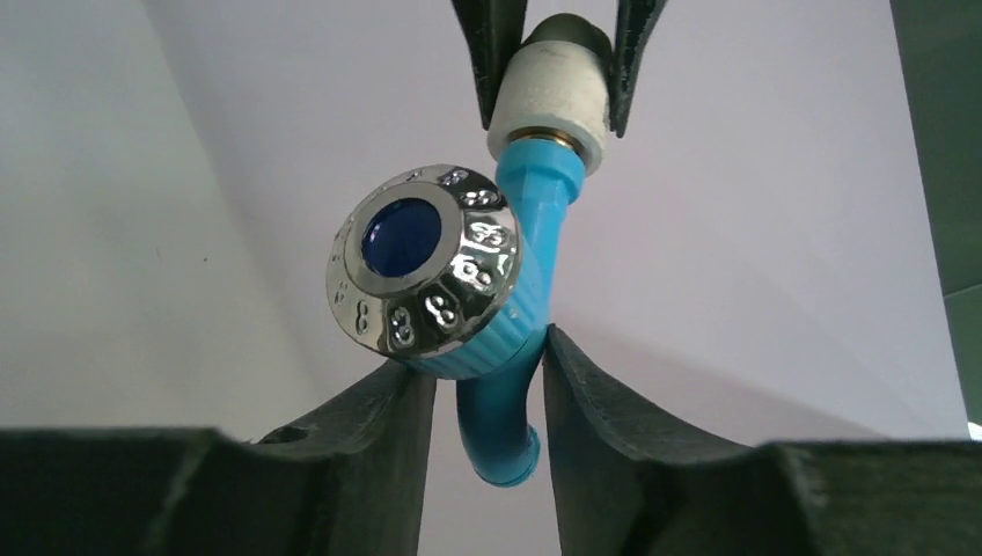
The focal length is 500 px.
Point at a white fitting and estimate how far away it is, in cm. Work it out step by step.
Position in the image: (554, 86)
Endpoints: (498, 94), (607, 113)
Size in the image = √((607 − 498)² + (113 − 94)²) = 111 px
Real size ≈ 3.4 cm
Distance from the camera = focal length × real size / size in the image = 500 × 3.4 / 111 = 15.3 cm
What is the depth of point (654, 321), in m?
0.725
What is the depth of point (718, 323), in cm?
73.3
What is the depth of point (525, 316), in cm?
10.9
